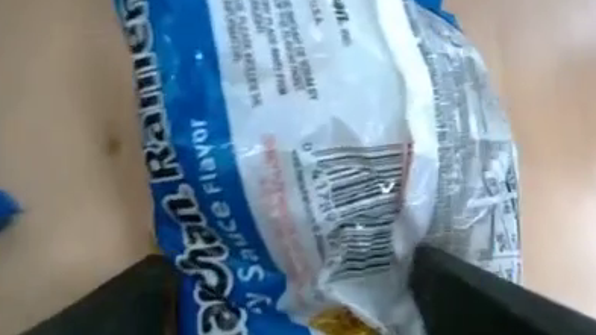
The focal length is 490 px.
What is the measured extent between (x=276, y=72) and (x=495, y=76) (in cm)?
13.8

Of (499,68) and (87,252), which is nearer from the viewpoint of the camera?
(87,252)

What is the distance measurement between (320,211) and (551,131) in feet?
0.508

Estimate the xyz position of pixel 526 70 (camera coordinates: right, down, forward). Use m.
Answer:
(0.092, -0.039, 0.211)

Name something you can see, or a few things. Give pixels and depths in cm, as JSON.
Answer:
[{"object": "blue soy-sauce packet", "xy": [366, 184], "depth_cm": 9.3}]

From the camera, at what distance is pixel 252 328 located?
0.287ft

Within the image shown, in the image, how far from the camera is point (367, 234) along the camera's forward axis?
9.4 cm

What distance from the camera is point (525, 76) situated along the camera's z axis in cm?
21.0

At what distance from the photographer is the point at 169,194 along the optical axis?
8.7 centimetres

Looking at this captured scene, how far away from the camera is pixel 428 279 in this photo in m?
0.101

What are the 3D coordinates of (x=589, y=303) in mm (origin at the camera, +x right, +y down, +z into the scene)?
(107, 51, 189)

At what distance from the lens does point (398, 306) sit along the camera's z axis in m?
0.100

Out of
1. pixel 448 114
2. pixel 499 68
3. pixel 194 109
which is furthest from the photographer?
pixel 499 68

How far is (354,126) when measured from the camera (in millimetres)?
92

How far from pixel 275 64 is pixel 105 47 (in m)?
0.059

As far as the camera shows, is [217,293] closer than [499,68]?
Yes

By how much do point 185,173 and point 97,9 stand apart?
0.067 meters

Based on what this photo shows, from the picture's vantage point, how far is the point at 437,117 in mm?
103
